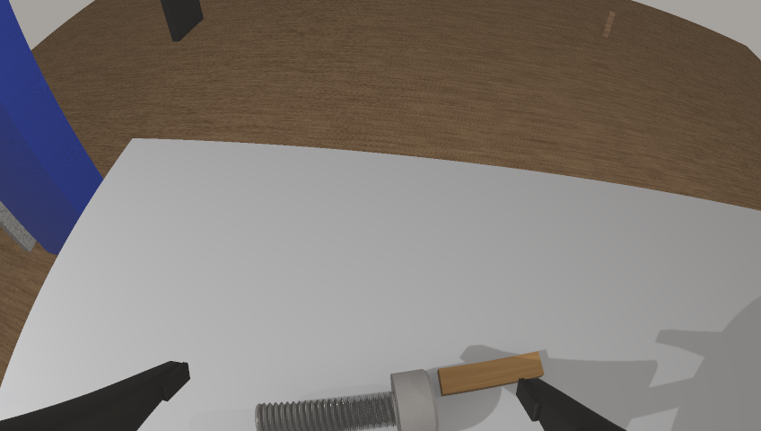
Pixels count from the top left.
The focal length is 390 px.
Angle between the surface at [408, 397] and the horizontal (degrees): 5
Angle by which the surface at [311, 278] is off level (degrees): 0
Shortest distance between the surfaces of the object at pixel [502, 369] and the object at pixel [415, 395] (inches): 0.4
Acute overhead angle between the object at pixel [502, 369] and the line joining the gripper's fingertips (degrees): 8
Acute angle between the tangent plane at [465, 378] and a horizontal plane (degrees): 0
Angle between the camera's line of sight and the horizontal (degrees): 52
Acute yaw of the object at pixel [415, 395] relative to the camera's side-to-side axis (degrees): 8
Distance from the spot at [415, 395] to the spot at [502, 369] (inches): 2.6
